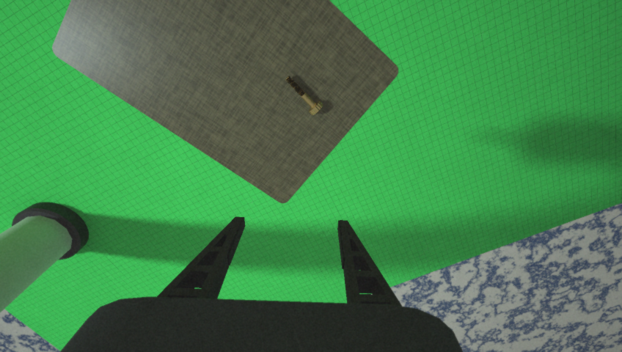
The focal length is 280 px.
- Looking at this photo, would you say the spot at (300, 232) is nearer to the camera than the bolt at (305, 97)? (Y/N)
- N
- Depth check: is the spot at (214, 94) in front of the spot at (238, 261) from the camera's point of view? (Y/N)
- Y
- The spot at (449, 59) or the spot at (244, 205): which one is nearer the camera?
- the spot at (449, 59)
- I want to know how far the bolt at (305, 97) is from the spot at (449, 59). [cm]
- 18.3 cm
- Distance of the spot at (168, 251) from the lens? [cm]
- 44.9 cm
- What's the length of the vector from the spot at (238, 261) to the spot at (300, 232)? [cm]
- 11.6 cm
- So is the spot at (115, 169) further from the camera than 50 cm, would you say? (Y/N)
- N
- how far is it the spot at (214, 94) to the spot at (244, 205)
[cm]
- 16.2 cm
